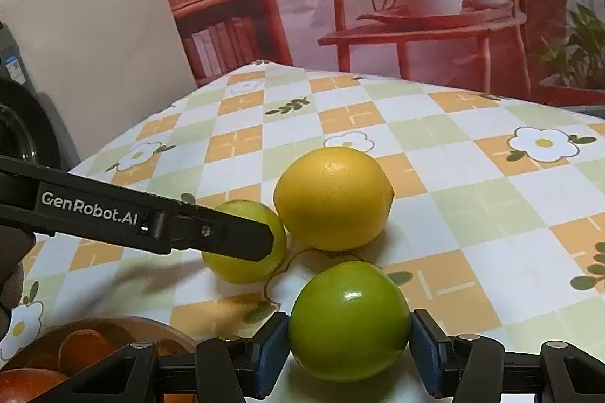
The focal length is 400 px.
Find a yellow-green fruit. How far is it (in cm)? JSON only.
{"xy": [334, 197], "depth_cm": 19.5}
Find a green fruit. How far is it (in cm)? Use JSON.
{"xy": [351, 316], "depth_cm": 12.4}
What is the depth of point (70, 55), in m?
0.919
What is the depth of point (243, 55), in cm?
74.6
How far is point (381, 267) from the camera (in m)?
0.213
